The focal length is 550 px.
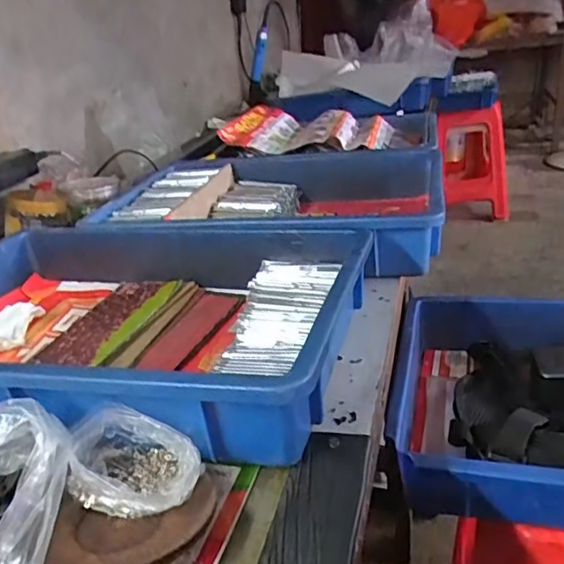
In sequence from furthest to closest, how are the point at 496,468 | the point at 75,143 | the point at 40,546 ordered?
1. the point at 75,143
2. the point at 496,468
3. the point at 40,546

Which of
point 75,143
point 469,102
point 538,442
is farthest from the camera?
point 469,102

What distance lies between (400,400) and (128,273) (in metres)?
0.35

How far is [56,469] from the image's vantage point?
0.34 meters

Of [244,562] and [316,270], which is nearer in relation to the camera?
[244,562]

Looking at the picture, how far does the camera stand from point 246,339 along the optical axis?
0.52 metres

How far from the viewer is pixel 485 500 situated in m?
0.46

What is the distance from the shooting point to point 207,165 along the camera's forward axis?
93.8cm

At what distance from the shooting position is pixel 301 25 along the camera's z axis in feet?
7.35

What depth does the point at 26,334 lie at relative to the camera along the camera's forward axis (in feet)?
1.89

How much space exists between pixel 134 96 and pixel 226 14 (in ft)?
2.68

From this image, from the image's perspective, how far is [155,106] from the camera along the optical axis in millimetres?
1128

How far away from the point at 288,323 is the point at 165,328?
12.3 cm

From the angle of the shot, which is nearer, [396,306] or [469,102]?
[396,306]

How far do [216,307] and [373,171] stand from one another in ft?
1.24

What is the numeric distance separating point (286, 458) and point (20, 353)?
324 mm

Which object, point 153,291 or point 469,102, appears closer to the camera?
point 153,291

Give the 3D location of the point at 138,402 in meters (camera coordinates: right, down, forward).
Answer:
(-0.092, 0.077, 0.354)

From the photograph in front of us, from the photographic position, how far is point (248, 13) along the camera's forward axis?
5.894 ft

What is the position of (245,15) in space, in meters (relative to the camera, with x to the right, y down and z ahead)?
(-0.121, -0.871, 1.804)

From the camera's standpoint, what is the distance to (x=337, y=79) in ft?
5.23

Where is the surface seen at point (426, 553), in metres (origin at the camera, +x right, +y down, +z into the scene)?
(0.263, 0.496, 1.008)

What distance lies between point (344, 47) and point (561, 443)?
1799mm
